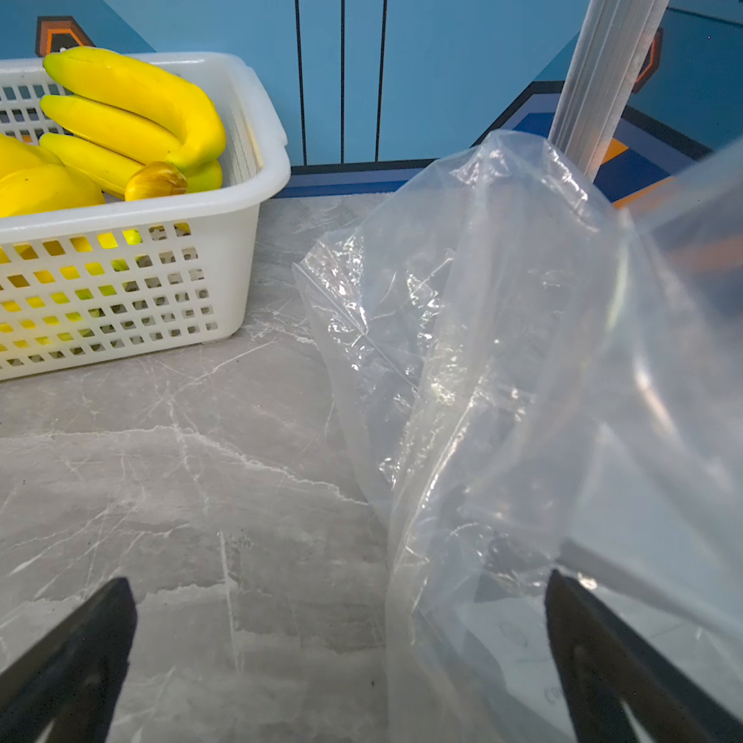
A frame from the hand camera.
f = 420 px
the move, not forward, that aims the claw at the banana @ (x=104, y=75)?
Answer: Left: 7in, up: 5in.
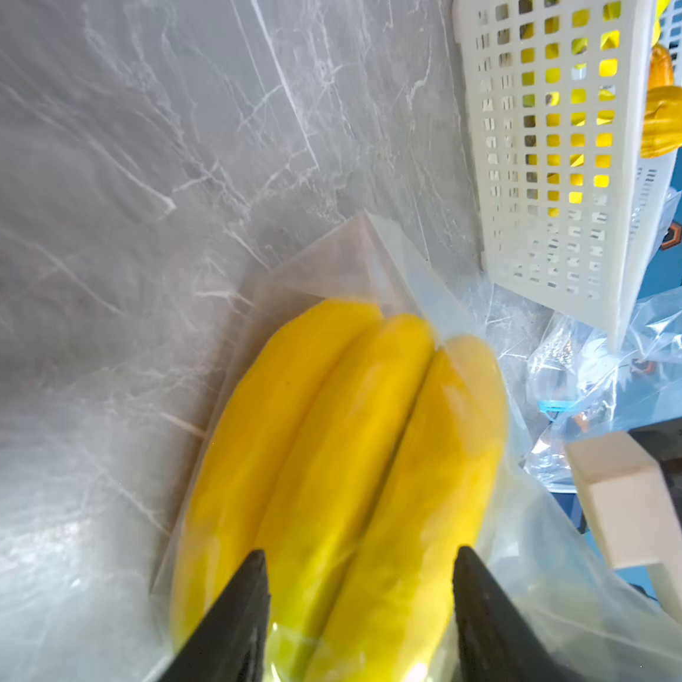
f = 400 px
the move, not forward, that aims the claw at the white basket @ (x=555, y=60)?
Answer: Right: 4in, up: 5in.
